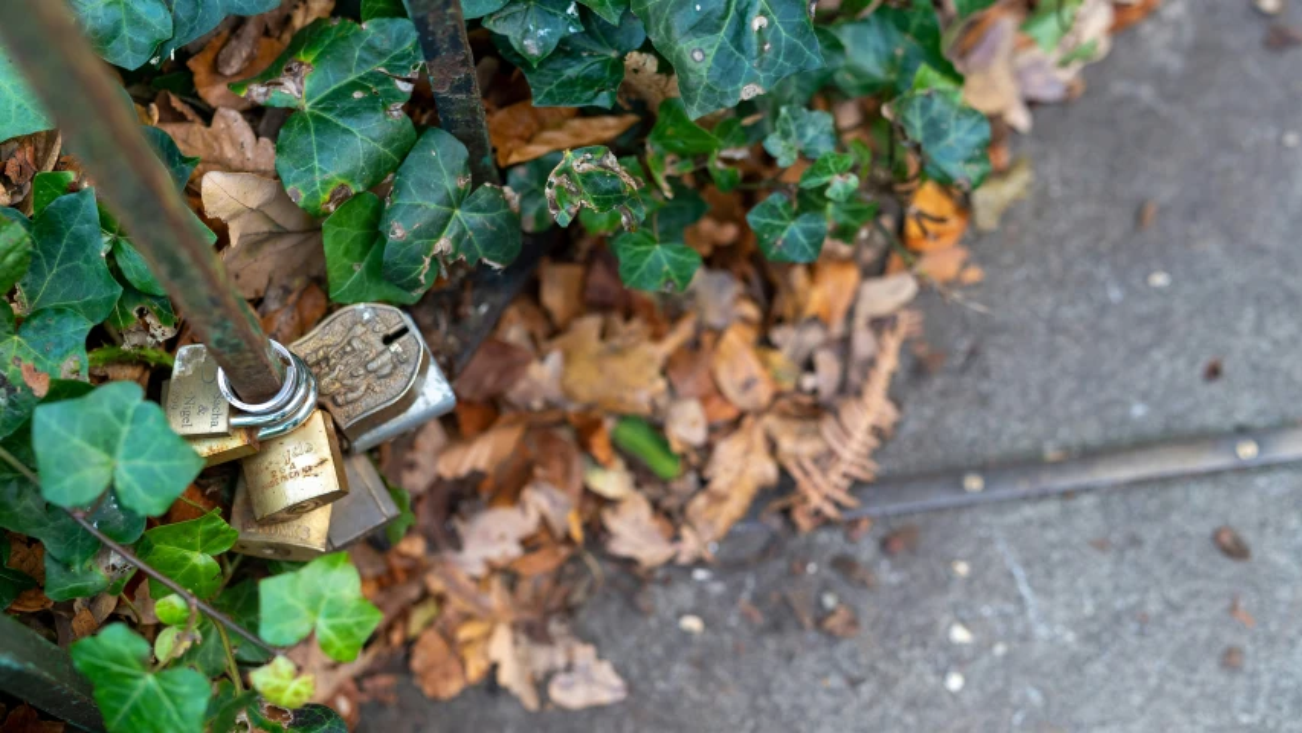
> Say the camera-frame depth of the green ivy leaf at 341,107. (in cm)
~56.7 centimetres.
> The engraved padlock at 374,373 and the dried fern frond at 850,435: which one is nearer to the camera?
The engraved padlock.
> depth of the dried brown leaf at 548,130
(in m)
~0.630 metres.
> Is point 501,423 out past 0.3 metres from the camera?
Yes.
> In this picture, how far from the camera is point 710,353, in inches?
~29.0 inches.
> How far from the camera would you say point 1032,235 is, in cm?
~77.8 centimetres.
